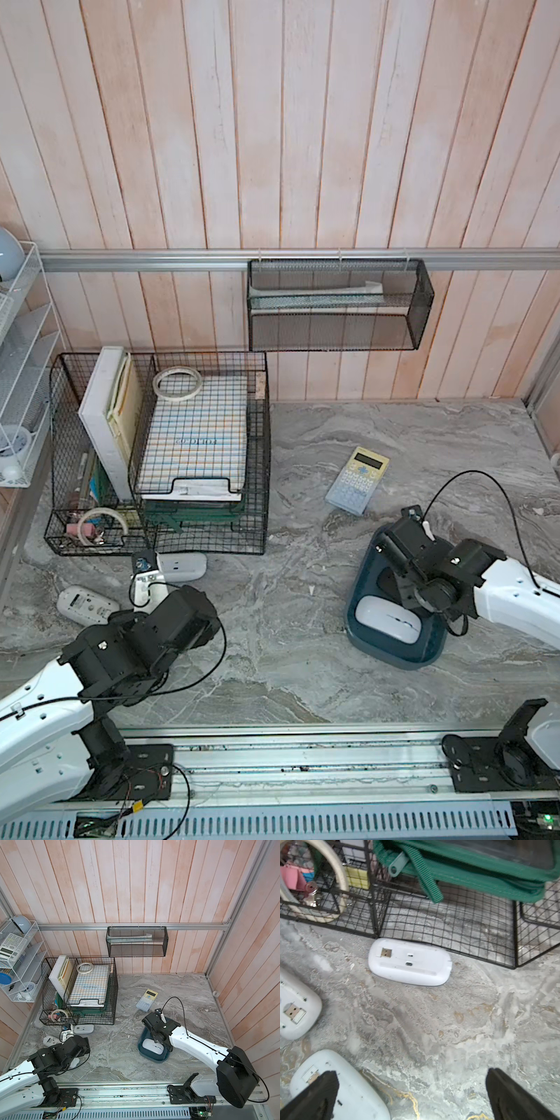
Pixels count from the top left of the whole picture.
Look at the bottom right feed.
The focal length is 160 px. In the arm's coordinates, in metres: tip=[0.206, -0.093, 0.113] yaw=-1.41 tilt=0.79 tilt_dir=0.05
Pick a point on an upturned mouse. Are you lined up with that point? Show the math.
Upturned mouse: pixel (346, 1095)
Going straight down, the gripper lands at: (403, 1057)
Gap right in the picture ≈ -0.057 m
Gap up in the picture ≈ -0.030 m
Picture right, in the arm's axes = (cos(yaw), sin(yaw)) = (cos(-1.41), sin(-1.41)) = (0.160, -0.987)
Picture up, in the arm's axes = (-sin(yaw), cos(yaw)) = (0.987, 0.160)
Move = gap right × picture right + gap up × picture up = -0.057 × (0.160, -0.987) + (-0.030) × (0.987, 0.160) = (-0.039, 0.051) m
New position = tip + move = (0.206, -0.093) + (-0.039, 0.051) = (0.167, -0.042) m
Distance to move = √((-0.039)² + 0.051²) = 0.064 m
Lined up (within 0.02 m)? 0.064 ≥ 0.02, so no
